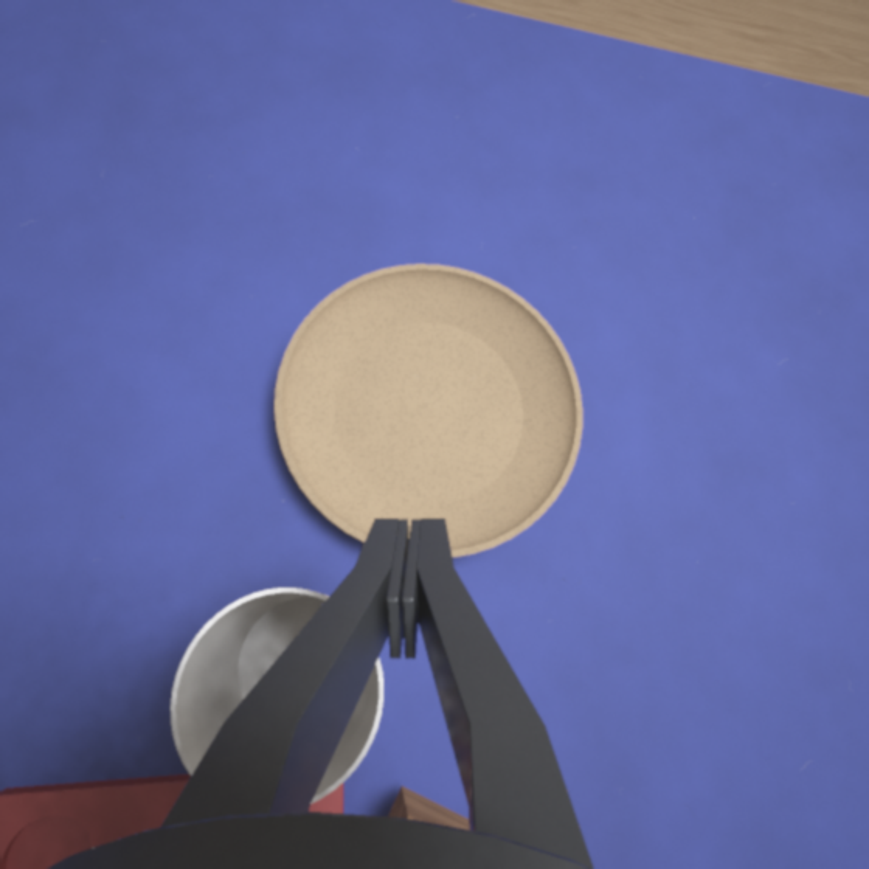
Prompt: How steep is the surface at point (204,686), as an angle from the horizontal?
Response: ~89°

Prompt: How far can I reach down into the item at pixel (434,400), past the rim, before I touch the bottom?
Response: ~1.3 centimeters

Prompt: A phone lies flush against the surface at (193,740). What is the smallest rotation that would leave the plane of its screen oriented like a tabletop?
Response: ~89°

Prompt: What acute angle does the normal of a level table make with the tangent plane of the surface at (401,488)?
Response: ~90°

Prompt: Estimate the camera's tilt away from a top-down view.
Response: ~17°

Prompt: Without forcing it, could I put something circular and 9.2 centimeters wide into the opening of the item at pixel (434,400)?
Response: yes

